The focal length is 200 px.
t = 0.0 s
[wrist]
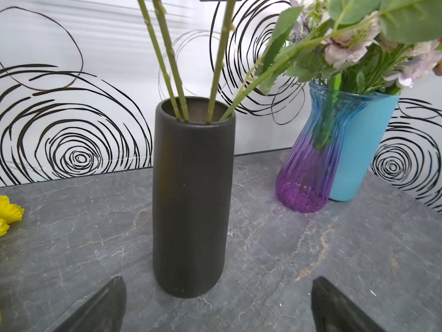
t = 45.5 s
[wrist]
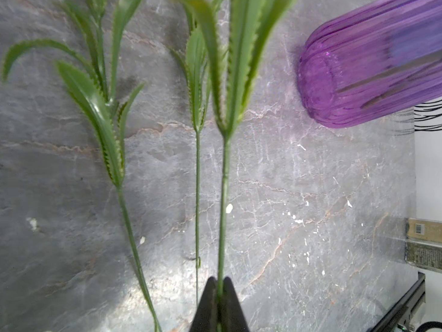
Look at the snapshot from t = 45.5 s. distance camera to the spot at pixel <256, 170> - 7 inches
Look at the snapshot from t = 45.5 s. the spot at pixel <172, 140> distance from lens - 5 inches
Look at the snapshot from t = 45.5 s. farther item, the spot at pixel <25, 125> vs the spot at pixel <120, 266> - The spot at pixel <120, 266>
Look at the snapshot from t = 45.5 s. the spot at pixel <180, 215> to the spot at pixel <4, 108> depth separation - 2 inches
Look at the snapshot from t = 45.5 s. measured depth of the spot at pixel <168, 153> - 5 inches
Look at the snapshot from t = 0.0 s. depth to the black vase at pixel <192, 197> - 7 inches
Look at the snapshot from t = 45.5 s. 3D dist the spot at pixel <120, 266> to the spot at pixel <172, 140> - 3 inches
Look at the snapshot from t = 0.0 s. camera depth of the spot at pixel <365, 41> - 9 inches
